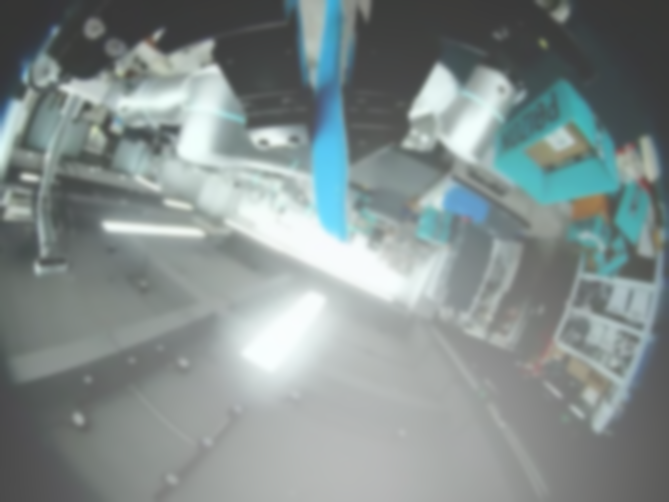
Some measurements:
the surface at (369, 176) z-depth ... 2.08m
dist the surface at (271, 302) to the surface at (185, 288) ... 1.72m
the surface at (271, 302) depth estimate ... 4.01m
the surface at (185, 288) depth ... 2.67m
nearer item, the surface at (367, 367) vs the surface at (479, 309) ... The surface at (367, 367)
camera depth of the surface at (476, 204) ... 1.31m
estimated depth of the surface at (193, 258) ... 3.94m
